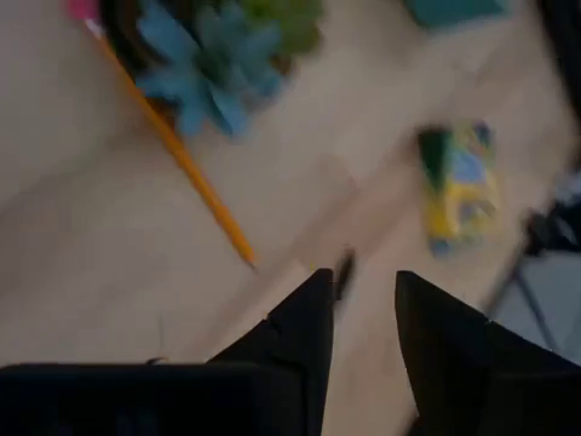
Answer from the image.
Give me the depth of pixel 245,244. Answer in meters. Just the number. 0.272
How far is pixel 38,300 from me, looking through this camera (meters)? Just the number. 0.220
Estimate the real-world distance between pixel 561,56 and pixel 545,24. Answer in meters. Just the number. 0.047
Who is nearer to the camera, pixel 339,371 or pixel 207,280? pixel 207,280
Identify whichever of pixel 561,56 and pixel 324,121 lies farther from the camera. pixel 561,56
